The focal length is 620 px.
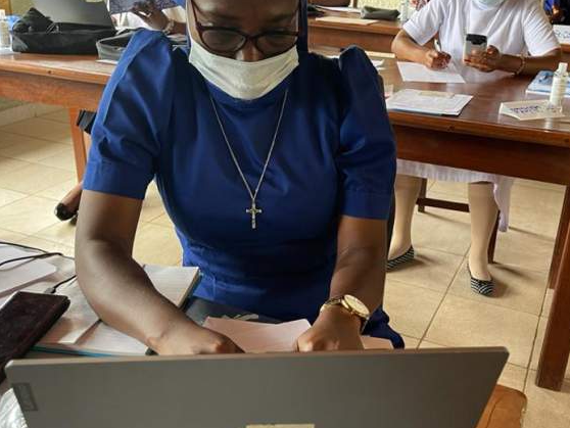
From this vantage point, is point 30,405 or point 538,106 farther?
point 538,106

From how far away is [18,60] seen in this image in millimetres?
2286

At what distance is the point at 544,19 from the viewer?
2396 millimetres

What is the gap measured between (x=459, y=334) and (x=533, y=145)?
29.3 inches

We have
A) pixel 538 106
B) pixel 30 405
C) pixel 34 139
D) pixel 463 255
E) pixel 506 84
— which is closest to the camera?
pixel 30 405

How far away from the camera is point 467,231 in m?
2.91

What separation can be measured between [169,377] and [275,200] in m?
0.58

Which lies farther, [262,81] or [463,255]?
[463,255]

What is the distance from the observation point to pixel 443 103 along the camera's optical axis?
6.05 ft

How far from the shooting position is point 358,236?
1.02 m

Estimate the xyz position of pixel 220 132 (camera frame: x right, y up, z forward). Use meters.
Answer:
(-0.10, 0.13, 1.01)

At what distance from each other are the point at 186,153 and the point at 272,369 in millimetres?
618

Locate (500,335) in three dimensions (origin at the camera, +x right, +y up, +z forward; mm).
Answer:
(747, -422, 2113)

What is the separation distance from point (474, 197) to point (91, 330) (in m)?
1.81

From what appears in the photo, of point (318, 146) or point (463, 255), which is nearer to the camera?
point (318, 146)

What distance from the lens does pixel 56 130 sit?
4189 mm

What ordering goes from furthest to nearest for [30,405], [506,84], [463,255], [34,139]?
[34,139]
[463,255]
[506,84]
[30,405]

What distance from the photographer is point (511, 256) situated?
2672 millimetres

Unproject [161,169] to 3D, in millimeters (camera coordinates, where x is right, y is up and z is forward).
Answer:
(-203, 75, 1034)

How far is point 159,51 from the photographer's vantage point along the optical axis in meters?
1.01

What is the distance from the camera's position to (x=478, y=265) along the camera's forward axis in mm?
2389

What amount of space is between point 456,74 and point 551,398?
1.19 m

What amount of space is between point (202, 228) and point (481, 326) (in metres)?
1.43
